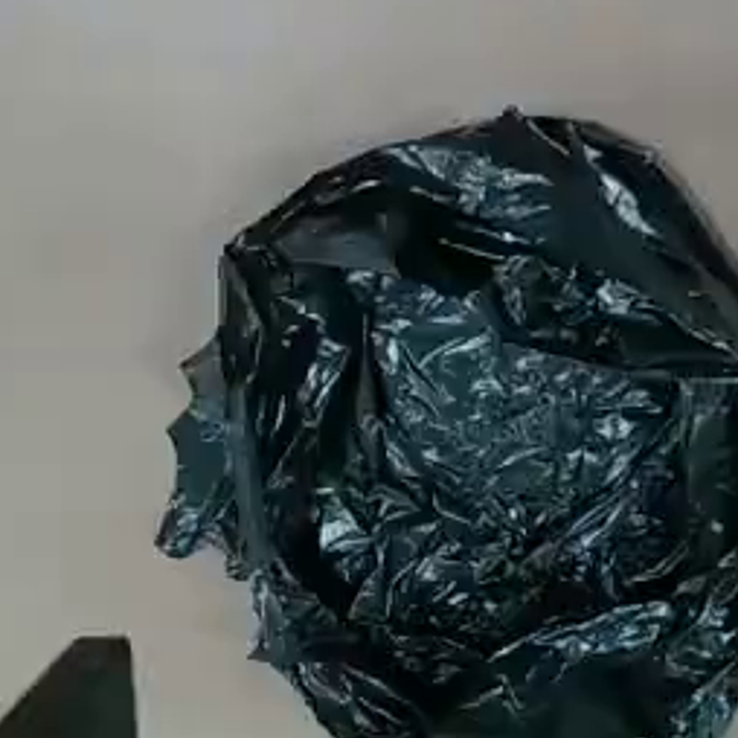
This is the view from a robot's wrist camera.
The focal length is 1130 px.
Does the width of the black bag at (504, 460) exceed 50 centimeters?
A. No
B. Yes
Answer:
A
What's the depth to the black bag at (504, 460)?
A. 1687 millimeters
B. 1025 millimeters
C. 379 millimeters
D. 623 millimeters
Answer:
D
